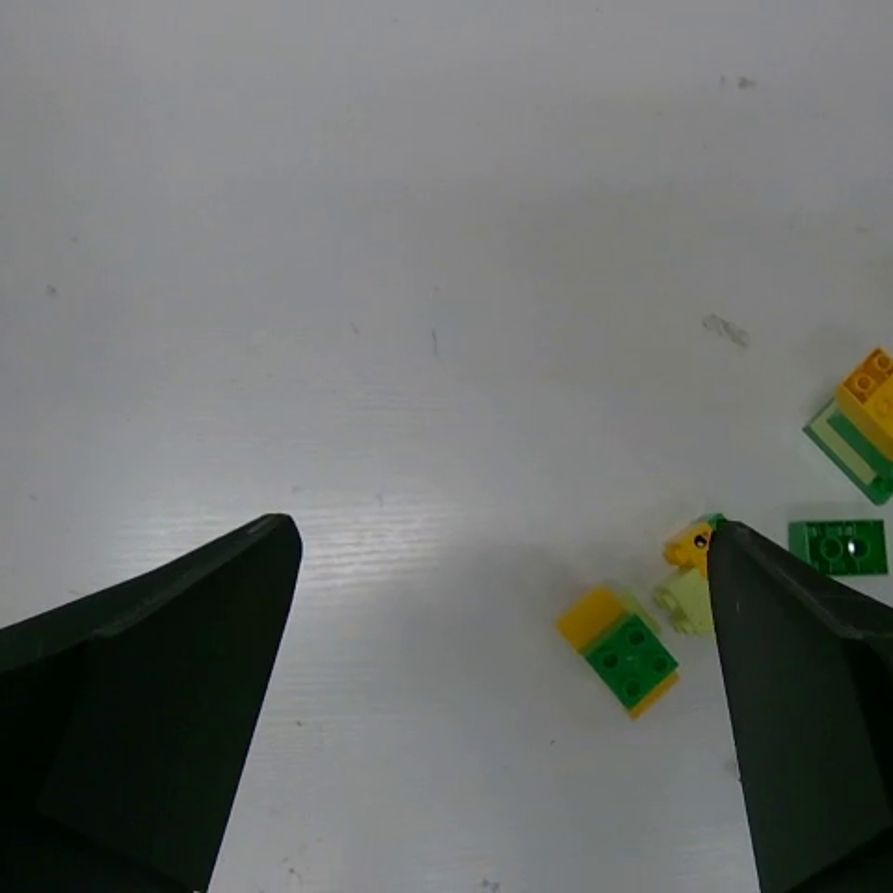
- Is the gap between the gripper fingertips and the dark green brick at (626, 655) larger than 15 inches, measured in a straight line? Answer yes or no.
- No
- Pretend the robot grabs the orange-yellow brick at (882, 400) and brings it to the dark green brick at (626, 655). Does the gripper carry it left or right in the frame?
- Left
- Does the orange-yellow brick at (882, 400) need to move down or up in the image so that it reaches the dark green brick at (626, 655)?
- Down
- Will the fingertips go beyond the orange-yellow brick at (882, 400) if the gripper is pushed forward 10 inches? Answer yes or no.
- Yes
